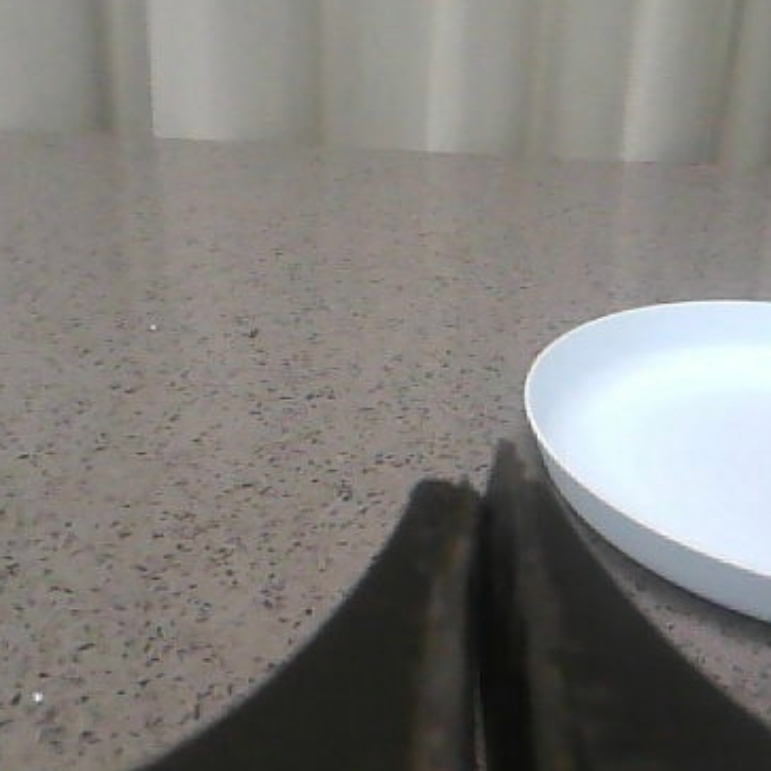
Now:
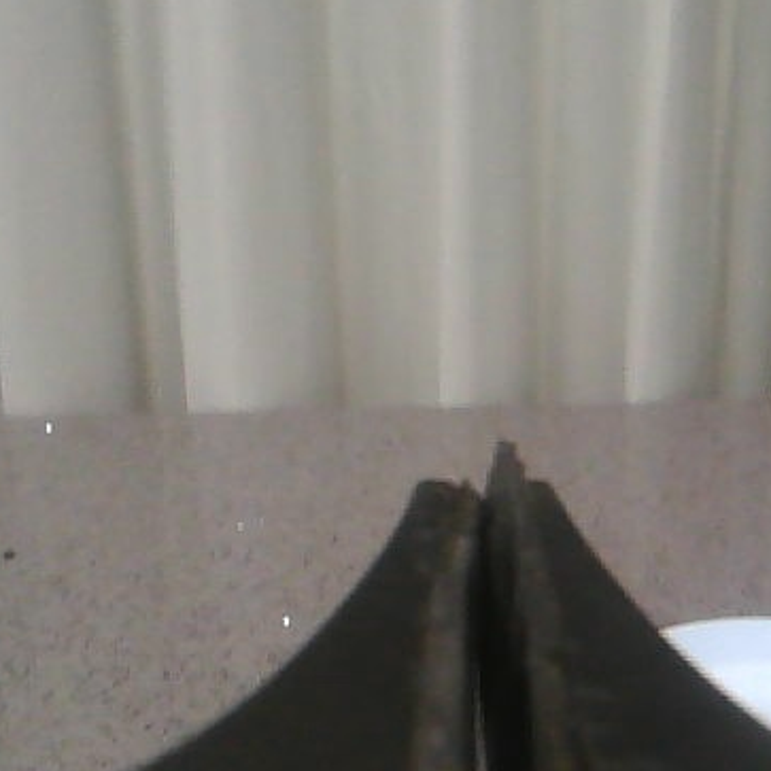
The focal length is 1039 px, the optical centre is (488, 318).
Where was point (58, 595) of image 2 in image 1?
[5, 260]
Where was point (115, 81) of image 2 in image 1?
out of view
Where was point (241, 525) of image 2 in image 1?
[207, 223]
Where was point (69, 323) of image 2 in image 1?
[26, 27]
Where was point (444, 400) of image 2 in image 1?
[430, 145]
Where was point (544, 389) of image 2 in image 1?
[536, 144]
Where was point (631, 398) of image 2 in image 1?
[628, 155]
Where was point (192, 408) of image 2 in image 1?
[157, 134]
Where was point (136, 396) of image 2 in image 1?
[100, 119]
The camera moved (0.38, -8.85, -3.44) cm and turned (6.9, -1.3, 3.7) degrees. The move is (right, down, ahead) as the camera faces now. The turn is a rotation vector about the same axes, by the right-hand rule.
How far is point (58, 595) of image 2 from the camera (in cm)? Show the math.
Same point in image 1: (5, 260)
Lens distortion: small
Without the rotation = (5, 260) rotated by (-6.9, 1.3, -3.7) degrees = (34, 415)
Disparity in y = 415 - 595 = -180 px
Pixels from centre = 415 - 318 = 97 px
Depth = (focal length * move down - pixels from centre * move ahead) / disparity = (1039 * (-8.85) - 97 * (-3.44)) / (-180) = (-9195.15 - (-333.68)) / (-180) = -8861.47 / (-180) = 49.2 cm
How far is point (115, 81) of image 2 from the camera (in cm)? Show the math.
Same point in image 1: out of view, so can't triangulate
Depth: about 71.0 cm
